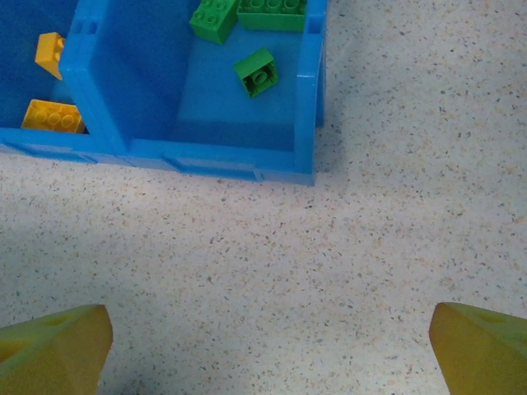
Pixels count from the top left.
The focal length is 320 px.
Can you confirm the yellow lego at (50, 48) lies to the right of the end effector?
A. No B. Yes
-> A.
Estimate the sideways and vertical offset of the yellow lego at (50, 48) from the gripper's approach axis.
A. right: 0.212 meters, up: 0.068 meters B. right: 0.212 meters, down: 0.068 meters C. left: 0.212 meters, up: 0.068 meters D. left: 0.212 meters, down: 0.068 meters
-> C.
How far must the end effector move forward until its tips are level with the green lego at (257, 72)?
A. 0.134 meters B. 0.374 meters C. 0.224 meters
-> C.
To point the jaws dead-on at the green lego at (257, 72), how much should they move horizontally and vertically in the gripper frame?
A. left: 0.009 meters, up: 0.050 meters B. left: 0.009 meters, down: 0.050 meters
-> A.
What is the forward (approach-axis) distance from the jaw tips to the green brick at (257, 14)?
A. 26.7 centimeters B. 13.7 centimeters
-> A.
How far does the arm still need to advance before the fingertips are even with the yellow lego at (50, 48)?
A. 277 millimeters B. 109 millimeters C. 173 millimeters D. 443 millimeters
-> A.
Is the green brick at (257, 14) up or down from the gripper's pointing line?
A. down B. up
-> B.
